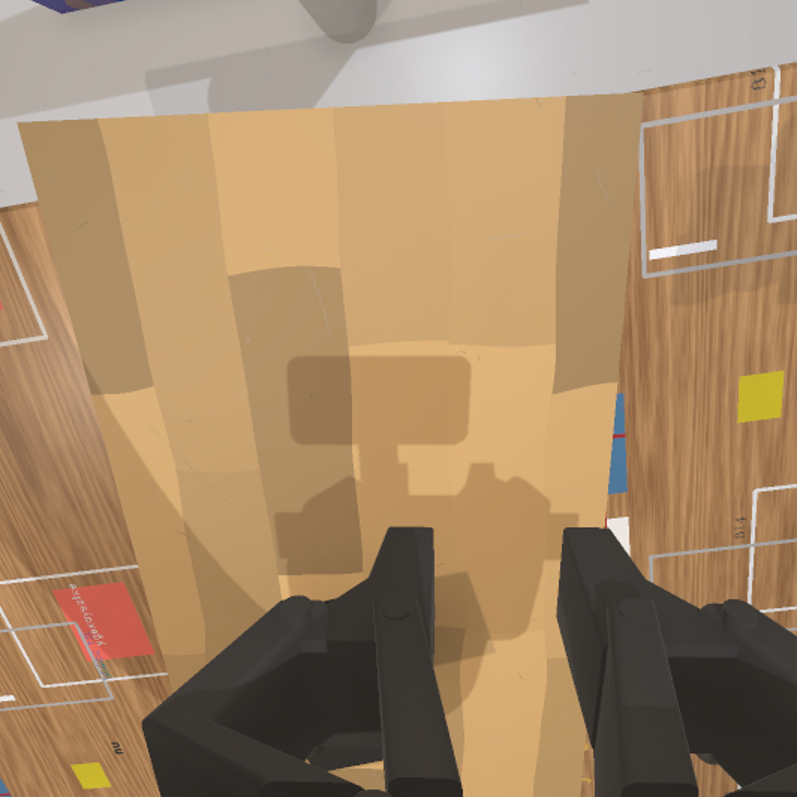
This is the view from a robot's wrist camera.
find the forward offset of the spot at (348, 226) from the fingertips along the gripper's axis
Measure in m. Still 0.121 metres.
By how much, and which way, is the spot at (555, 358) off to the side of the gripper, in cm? Something like 3.3 centimetres right.
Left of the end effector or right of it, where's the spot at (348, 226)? Left for the spot at (348, 226).
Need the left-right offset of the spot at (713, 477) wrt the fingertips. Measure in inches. It's 4.2 inches right.
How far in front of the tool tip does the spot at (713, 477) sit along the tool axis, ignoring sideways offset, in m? About 0.122 metres, forward only.
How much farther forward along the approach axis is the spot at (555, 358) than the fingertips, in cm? 12.1 centimetres or so.
